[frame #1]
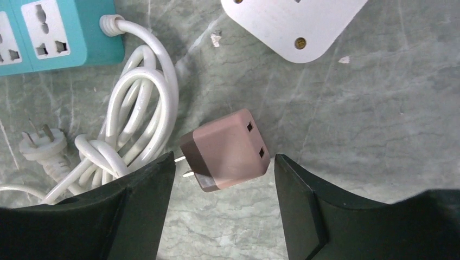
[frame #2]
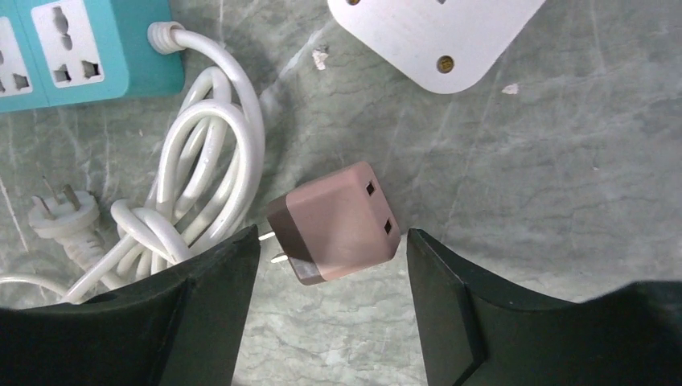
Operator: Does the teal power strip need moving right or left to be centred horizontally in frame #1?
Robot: right
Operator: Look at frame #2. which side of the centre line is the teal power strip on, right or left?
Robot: left
